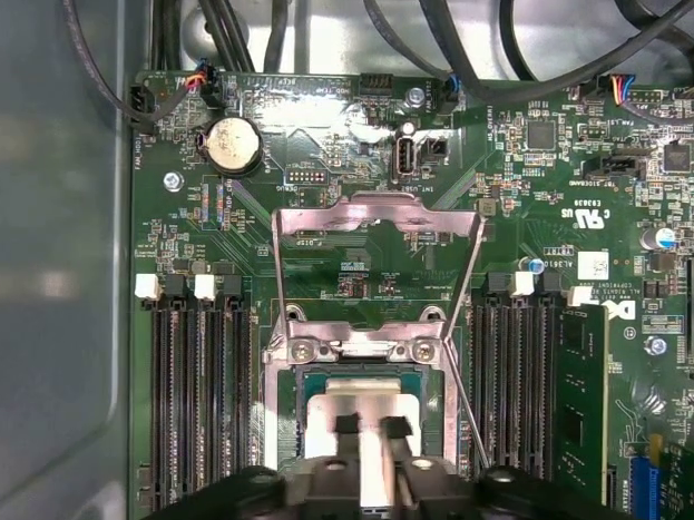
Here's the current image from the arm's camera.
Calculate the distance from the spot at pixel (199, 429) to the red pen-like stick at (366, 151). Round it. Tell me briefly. I can't tell, because I don't see any red pen-like stick.
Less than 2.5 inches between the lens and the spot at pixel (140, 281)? No
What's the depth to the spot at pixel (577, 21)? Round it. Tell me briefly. Somewhere near 8 inches.
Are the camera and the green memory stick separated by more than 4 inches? Yes
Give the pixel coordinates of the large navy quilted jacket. I can't tell, because I don't see any large navy quilted jacket.
